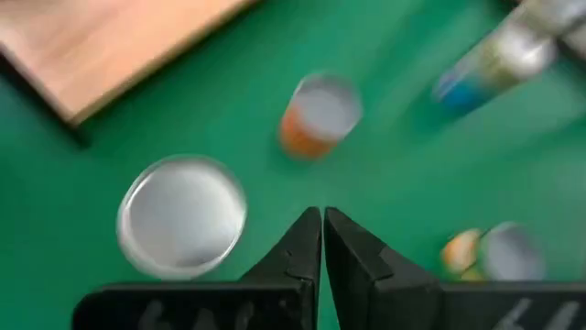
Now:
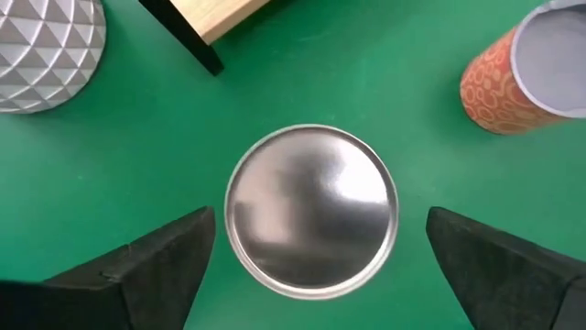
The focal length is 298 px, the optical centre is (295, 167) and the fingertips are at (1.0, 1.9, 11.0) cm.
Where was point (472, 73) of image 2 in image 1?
[283, 124]
